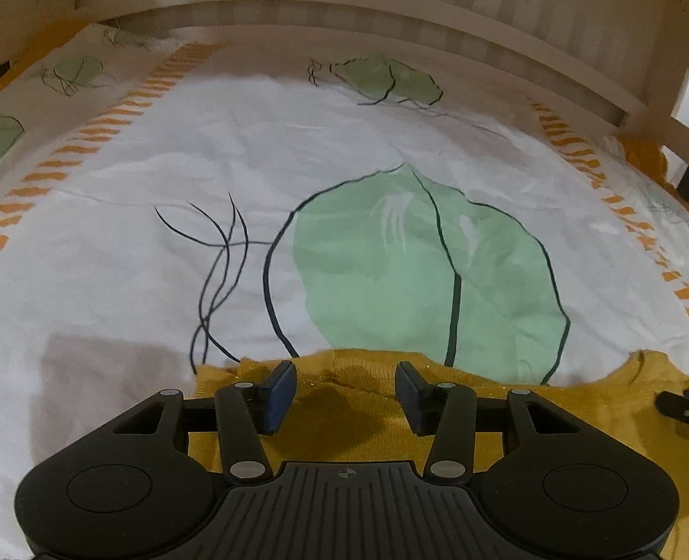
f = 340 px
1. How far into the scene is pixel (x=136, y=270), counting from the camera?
21.2 centimeters.
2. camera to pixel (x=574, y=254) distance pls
29.5 centimeters.
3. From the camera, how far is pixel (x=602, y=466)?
4.7 centimeters.
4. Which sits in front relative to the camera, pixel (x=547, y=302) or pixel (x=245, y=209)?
Pixel (x=547, y=302).
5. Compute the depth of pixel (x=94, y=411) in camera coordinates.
13.7 centimeters.
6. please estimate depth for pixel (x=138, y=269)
21.3 centimeters.
